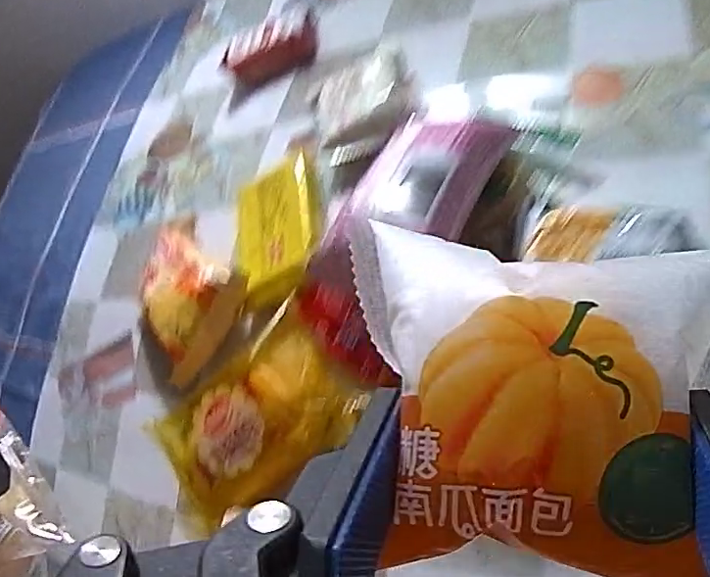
Quick one: depth of the pumpkin bread packet at 554,365?
[A] 60 millimeters
[B] 163 millimeters
[C] 99 millimeters
[D] 268 millimeters
Answer:
[C] 99 millimeters
Pick the nearer of point 237,238 and point 659,108.
[A] point 659,108
[B] point 237,238
Answer:
[A] point 659,108
What's the camera's distance to point 96,360?
[A] 1415 millimeters
[B] 389 millimeters
[C] 742 millimeters
[D] 204 millimeters
Answer:
[B] 389 millimeters
depth of point 231,408
[A] 250 millimeters
[B] 508 millimeters
Answer:
[A] 250 millimeters
Is point 174,565 nearer to the point the photo was taken from than point 203,105?
[A] Yes
[B] No
Answer:
[A] Yes
